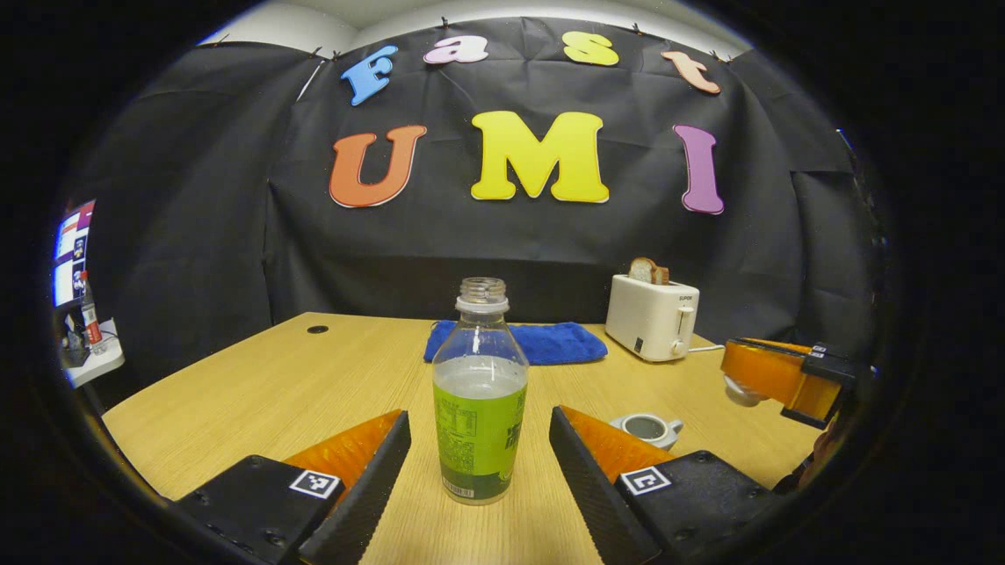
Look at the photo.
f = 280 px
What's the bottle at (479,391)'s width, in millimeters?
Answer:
51 mm
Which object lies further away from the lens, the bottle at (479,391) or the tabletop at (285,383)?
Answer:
The tabletop
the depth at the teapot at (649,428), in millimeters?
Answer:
190 mm
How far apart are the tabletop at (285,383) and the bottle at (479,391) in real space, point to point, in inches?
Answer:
13.8 in
